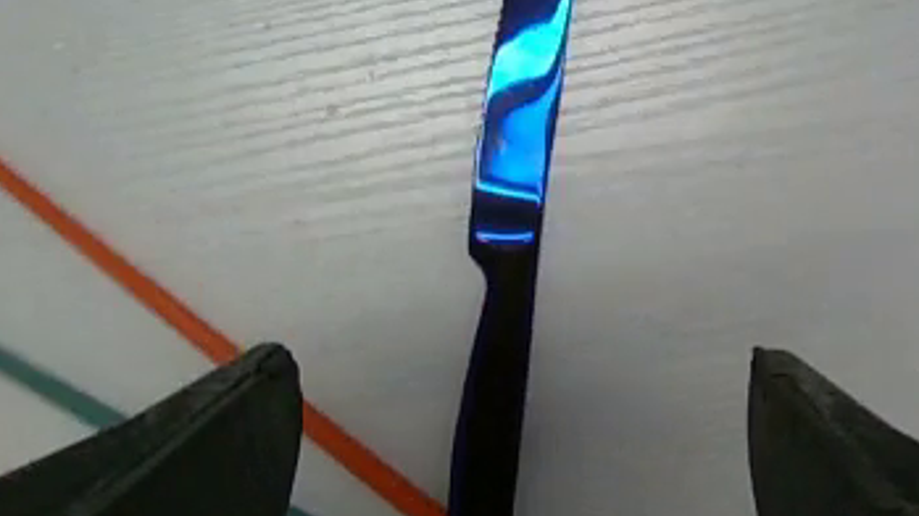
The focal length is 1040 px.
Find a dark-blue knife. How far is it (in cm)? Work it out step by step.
Position in the image: (509, 217)
Opposite edges: (468, 216), (542, 224)
Span in the image = √((542 - 468)² + (224 - 216)²) = 74 px
Actual span ≈ 1.9 cm
Distance = focal length × actual span / span in the image = 1040 × 1.9 / 74 = 26.7 cm
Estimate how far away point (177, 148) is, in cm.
26.8
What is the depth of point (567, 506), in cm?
27.8
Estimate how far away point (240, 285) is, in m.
0.271
